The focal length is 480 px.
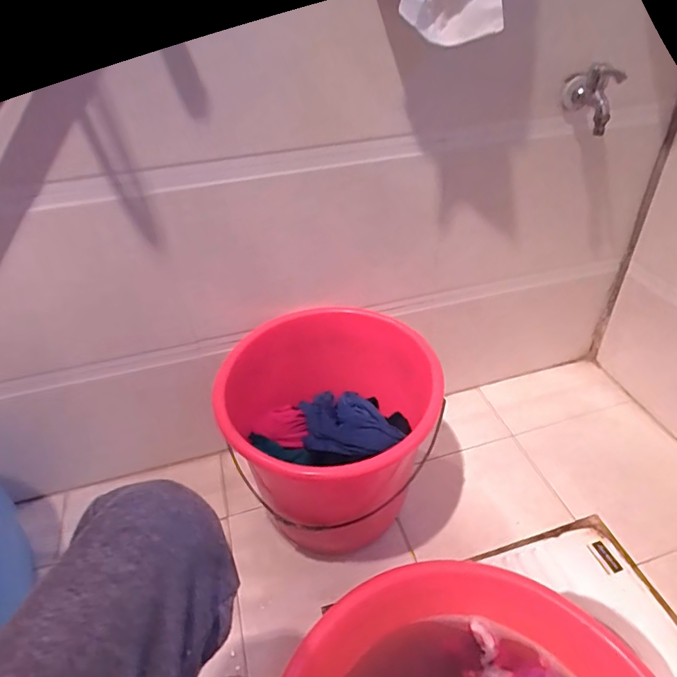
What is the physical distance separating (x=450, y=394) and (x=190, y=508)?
0.849 meters

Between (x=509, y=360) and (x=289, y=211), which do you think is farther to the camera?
(x=509, y=360)

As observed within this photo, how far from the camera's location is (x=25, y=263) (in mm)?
695

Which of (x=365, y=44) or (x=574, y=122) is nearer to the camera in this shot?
(x=365, y=44)

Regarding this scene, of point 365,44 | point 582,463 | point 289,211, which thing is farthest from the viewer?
point 582,463

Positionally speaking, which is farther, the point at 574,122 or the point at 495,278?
the point at 495,278

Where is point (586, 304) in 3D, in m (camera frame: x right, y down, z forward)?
(0.572, -0.077, 1.109)

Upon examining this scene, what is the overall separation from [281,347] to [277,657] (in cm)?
49.2

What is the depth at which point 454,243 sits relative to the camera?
91.0 centimetres

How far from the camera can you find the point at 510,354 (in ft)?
3.726

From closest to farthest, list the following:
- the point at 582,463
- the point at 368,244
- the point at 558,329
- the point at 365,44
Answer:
the point at 365,44, the point at 368,244, the point at 582,463, the point at 558,329

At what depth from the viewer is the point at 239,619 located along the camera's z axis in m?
0.773

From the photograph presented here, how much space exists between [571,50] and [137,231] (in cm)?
72.2

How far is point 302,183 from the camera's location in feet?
2.466

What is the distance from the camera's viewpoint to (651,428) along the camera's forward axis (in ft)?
3.510

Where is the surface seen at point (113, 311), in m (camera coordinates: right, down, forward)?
(-0.367, -0.043, 0.784)

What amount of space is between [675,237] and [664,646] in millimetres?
717

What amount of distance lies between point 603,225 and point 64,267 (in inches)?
38.91

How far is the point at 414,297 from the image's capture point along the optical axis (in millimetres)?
950

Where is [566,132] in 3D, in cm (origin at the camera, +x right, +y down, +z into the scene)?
(38.5, -34.8, 81.2)

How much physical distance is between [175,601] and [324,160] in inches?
24.11

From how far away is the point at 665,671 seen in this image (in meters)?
0.706

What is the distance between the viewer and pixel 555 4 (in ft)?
2.255
